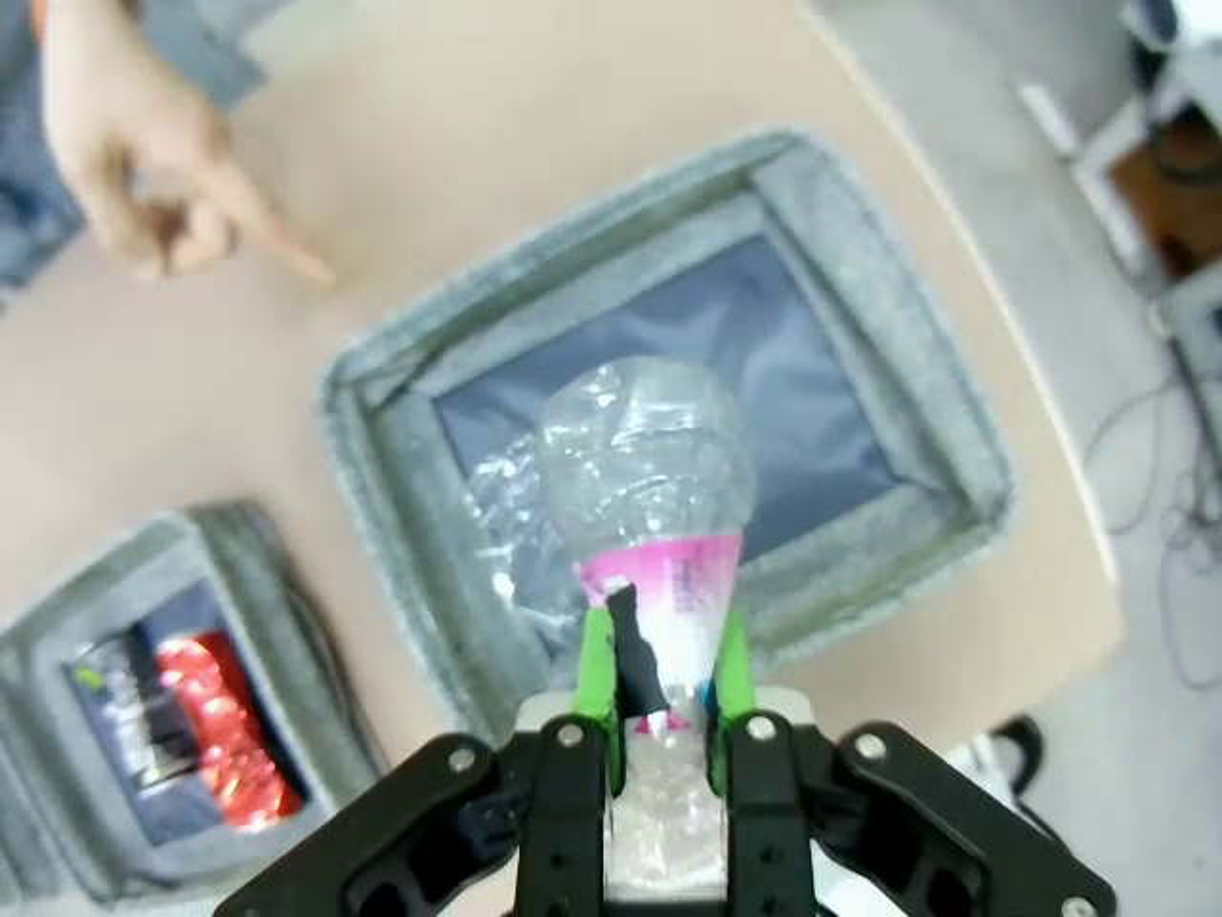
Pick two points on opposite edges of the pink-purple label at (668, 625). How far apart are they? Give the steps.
True size ≈ 2.7 cm
Edges: (659, 541), (675, 685)
Size in the image = √((675 - 659)² + (685 - 541)²) = 145 px
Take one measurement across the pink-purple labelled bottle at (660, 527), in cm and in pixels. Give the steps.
True size ≈ 3.8 cm
Edges: (572, 553), (752, 501)
Size in the image = √((752 - 572)² + (553 - 501)²) = 187 px
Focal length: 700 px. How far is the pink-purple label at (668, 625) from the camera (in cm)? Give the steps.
Distance from the camera = focal length × true size / size in the image = 700 × 2.7 / 145 = 13.0 cm
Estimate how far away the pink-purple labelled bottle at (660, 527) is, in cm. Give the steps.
Distance from the camera = focal length × true size / size in the image = 700 × 3.8 / 187 = 14.2 cm
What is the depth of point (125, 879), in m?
0.376
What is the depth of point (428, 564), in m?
0.363
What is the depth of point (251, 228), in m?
0.265
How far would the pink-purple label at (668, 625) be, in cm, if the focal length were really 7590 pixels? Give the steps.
Distance from the camera = focal length × true size / size in the image = 7590 × 2.7 / 145 = 141.3 cm
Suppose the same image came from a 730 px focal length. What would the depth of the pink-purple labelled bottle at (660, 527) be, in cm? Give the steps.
Distance from the camera = focal length × true size / size in the image = 730 × 3.8 / 187 = 14.8 cm
